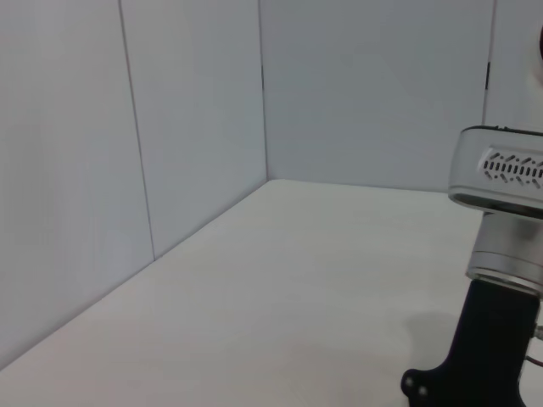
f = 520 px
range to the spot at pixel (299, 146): 100.2 centimeters.
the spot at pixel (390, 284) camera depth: 64.1 centimeters.
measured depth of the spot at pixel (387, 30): 86.4 centimeters.
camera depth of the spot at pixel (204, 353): 52.3 centimeters.
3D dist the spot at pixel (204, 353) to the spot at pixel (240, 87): 51.1 centimeters.
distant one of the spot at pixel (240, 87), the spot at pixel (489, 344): The spot at pixel (240, 87).
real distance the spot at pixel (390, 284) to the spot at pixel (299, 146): 42.8 centimeters.
